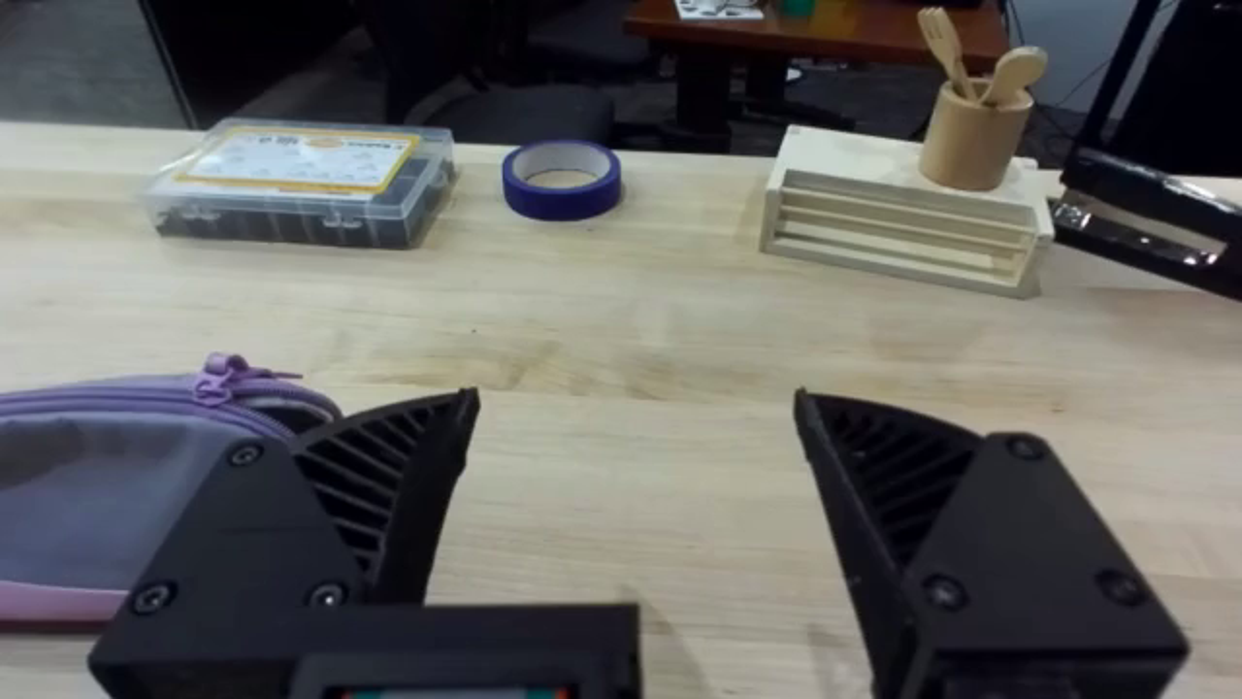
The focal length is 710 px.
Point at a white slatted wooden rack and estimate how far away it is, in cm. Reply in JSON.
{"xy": [907, 206], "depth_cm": 49.1}
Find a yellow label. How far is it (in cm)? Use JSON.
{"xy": [301, 183], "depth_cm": 51.3}
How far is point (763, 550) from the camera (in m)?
0.330
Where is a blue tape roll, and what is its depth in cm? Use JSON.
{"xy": [563, 179], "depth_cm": 58.9}
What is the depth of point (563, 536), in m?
0.334
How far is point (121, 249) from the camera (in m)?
0.510
